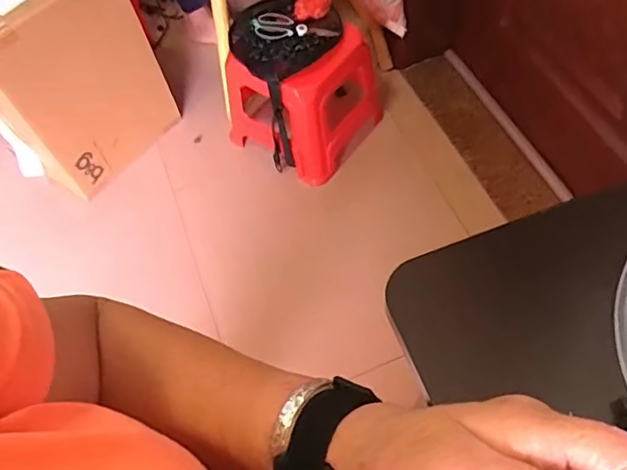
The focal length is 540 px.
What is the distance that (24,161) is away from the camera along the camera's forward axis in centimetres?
136.4

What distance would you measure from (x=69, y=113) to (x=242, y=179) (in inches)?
16.75

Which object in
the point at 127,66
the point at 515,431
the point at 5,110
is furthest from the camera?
the point at 127,66

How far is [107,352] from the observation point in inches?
12.83

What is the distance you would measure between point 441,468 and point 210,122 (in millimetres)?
1395

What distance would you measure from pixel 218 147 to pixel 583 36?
938 mm

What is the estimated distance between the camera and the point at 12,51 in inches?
42.48

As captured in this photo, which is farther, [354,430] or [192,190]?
[192,190]

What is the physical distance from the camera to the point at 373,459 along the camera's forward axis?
22.3 cm

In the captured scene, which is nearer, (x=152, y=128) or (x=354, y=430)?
(x=354, y=430)

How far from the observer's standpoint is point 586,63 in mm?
1224

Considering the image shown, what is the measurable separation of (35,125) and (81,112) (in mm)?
98

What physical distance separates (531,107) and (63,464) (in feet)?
4.768

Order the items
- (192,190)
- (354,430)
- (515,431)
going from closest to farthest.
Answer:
(515,431), (354,430), (192,190)

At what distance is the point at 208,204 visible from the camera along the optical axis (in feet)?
4.868

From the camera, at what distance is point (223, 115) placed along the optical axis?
1.470m

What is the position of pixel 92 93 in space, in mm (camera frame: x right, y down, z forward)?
(-502, -325, 1268)

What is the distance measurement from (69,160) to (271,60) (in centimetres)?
52.8

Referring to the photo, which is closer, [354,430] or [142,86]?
[354,430]

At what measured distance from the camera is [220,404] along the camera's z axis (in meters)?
0.290

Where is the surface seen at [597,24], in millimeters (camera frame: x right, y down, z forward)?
(623, -462, 1139)

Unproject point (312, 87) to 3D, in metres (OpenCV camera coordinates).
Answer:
(0.000, -0.319, 1.167)

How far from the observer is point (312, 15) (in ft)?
4.063
